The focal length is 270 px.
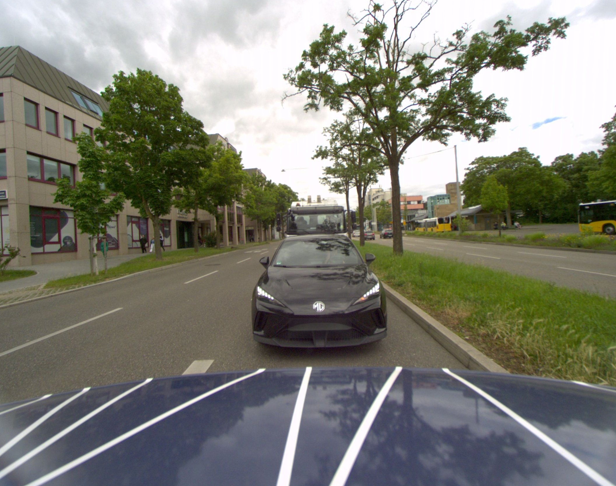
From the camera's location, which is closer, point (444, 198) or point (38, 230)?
point (38, 230)

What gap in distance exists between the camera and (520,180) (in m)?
42.4

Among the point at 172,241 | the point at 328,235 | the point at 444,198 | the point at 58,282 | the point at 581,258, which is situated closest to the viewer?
the point at 328,235

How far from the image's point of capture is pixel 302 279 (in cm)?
406

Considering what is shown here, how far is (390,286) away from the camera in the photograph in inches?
279

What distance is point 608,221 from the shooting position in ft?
71.9

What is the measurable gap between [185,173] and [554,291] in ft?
61.4

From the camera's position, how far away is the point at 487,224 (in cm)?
4843

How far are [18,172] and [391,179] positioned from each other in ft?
68.8

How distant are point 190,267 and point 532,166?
44926 mm

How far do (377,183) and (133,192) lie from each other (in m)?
16.2

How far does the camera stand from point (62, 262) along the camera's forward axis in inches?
720

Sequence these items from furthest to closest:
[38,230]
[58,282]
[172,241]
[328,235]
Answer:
[172,241], [38,230], [58,282], [328,235]

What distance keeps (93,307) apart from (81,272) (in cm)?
974

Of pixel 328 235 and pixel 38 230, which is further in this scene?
pixel 38 230

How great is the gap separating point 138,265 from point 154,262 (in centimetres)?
105

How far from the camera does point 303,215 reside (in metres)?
9.30

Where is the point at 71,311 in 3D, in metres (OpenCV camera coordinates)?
(-5.69, 1.64, 6.51)

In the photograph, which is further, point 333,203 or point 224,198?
point 224,198

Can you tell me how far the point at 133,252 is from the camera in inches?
969

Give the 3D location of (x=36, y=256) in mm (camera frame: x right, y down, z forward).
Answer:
(-16919, 809, 16707)

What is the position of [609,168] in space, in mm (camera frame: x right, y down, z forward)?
(27748, -6842, 24036)

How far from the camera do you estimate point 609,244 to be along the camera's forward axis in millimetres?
14141
